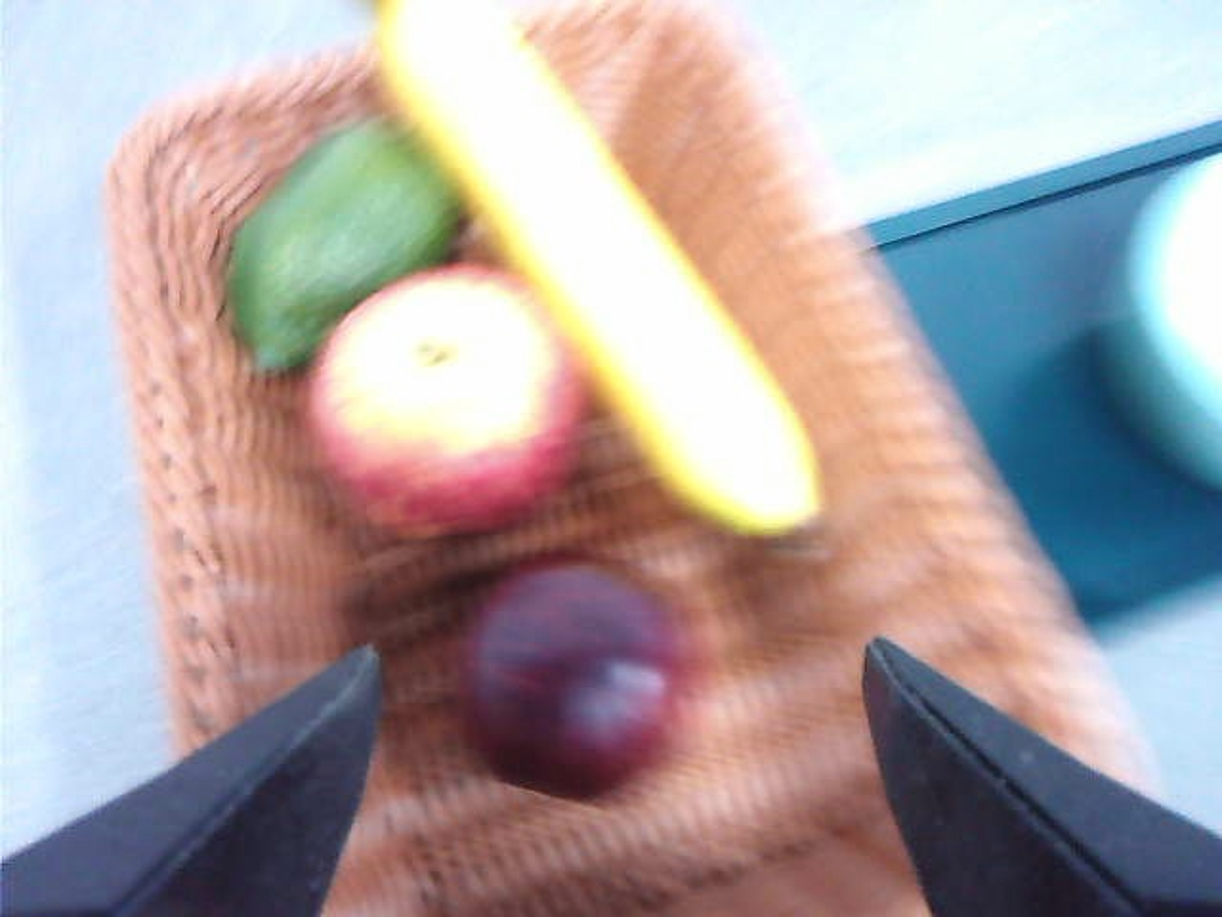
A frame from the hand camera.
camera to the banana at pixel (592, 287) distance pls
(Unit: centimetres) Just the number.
24.5
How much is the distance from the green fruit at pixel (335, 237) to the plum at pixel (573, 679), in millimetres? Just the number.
142
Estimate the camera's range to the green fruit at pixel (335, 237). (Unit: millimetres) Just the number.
244
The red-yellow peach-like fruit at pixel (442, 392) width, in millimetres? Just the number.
63
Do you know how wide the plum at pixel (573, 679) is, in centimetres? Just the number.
5.1
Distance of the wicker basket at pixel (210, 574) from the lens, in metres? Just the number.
0.207
